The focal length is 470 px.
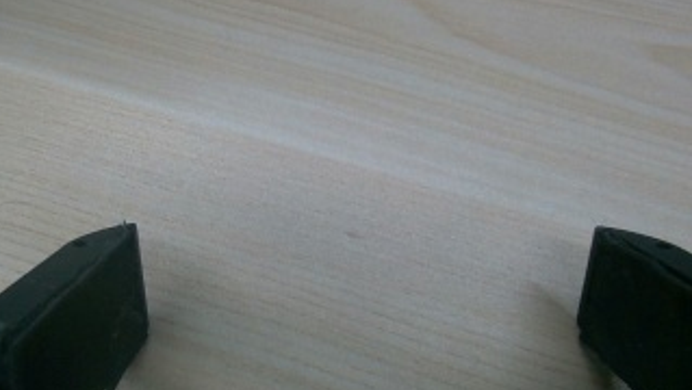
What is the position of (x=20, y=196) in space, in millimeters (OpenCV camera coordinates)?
(-79, 0, 110)

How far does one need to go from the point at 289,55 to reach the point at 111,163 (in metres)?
0.057

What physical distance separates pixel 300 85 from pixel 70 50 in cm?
6.8

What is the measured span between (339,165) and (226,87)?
0.040 meters

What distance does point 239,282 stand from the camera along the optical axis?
0.102 metres

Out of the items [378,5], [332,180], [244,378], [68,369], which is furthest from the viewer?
[378,5]

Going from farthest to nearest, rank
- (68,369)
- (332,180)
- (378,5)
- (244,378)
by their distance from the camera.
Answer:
(378,5), (332,180), (244,378), (68,369)

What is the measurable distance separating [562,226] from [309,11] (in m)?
0.094

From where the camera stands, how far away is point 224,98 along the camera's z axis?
5.00 inches

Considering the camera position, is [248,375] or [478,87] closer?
[248,375]

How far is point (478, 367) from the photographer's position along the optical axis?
0.096 m

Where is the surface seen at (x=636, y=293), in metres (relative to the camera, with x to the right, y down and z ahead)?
(0.045, 0.015, 0.075)

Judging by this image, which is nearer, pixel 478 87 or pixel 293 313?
pixel 293 313

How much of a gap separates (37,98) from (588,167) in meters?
0.146

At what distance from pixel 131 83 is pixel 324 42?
0.183ft

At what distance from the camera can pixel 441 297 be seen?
10.3cm

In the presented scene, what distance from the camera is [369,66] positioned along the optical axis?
0.444 feet

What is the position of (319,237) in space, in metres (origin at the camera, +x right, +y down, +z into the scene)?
(-0.006, 0.010, 0.108)

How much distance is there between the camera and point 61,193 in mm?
110

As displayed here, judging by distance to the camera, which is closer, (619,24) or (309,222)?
(309,222)

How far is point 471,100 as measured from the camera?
0.429 ft

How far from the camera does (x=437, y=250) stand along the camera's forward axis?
10.8 cm

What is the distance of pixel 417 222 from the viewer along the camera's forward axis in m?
0.111
